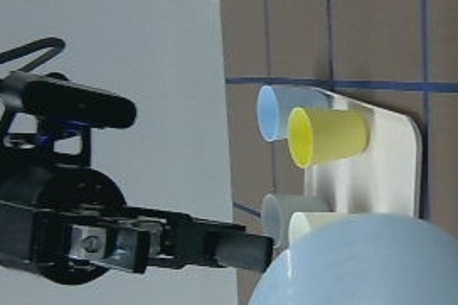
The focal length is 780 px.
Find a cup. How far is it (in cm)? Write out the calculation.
Pixel: (322, 135)
Edge pixels: (288, 138), (367, 138)
Apparent size = 367 - 288 = 79 px
Real size: about 10.2 cm
Depth = focal length * real size / apparent size = 780 * 10.2 / 79 = 100.7 cm
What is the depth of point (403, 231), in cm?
18.5
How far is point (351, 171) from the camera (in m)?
1.05
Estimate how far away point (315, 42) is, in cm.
112.0
